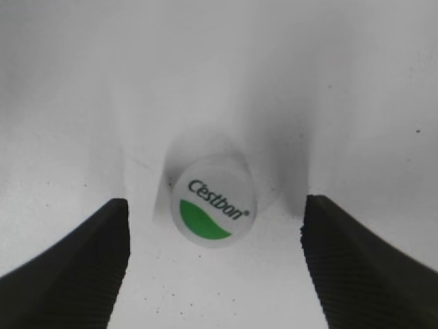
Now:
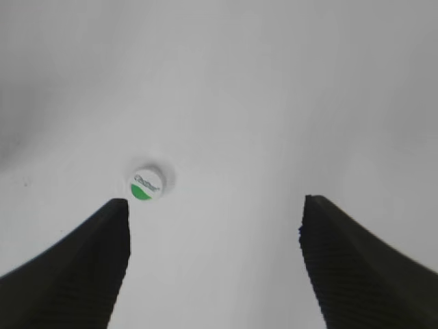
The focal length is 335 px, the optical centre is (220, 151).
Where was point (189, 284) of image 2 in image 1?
out of view
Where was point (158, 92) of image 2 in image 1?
out of view
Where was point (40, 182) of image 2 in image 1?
out of view
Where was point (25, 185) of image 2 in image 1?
out of view
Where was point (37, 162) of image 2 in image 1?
out of view
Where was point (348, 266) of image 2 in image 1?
on the gripper
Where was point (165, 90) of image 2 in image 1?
out of view
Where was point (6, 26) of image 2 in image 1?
out of view
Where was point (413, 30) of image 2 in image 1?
out of view
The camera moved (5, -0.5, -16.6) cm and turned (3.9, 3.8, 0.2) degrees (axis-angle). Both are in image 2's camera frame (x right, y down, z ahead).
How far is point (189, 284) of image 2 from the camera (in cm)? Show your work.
Same point in image 1: out of view, so can't triangulate
Estimated depth ≈ 30.0 cm
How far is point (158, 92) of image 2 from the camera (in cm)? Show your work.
Same point in image 1: out of view, so can't triangulate
Estimated depth ≈ 28.3 cm
